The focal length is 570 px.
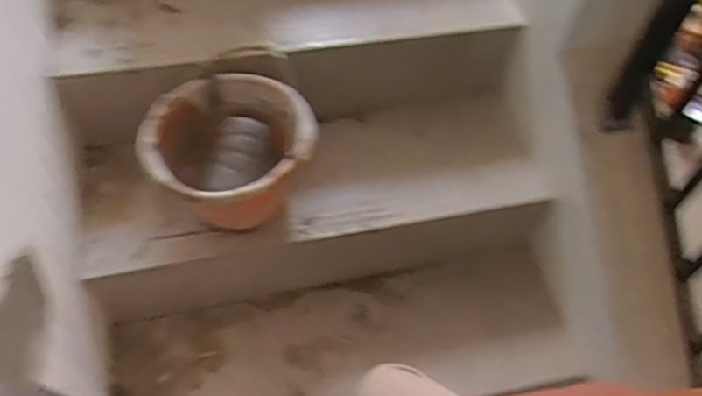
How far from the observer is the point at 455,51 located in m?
1.016

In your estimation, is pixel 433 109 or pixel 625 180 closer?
pixel 625 180

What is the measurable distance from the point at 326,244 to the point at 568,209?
0.449m

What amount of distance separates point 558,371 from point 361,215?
425 mm

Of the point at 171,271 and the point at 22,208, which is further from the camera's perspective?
the point at 171,271

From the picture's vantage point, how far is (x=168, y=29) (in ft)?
3.291

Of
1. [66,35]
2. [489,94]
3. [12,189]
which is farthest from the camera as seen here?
[489,94]

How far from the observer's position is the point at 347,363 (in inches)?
42.09

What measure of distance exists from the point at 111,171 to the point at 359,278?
509mm

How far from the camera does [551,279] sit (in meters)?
1.161

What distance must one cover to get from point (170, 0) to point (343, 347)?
0.709 m

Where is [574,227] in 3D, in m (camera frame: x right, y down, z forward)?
(0.416, 0.055, 1.059)

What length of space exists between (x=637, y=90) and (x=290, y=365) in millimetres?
733

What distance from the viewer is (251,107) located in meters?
0.939

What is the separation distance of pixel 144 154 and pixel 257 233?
0.257m

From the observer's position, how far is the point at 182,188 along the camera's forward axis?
0.823 metres

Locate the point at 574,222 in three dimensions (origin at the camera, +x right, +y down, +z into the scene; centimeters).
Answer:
(41.3, 4.4, 105.1)

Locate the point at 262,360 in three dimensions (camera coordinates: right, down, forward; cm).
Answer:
(-16.0, 29.2, 102.4)

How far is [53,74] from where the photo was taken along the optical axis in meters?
0.883

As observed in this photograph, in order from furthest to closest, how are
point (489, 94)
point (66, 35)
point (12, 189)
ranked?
point (489, 94), point (66, 35), point (12, 189)

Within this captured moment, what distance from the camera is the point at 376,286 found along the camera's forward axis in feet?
3.735

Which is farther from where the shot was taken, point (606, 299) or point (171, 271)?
point (606, 299)

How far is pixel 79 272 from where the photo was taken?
86.0 cm
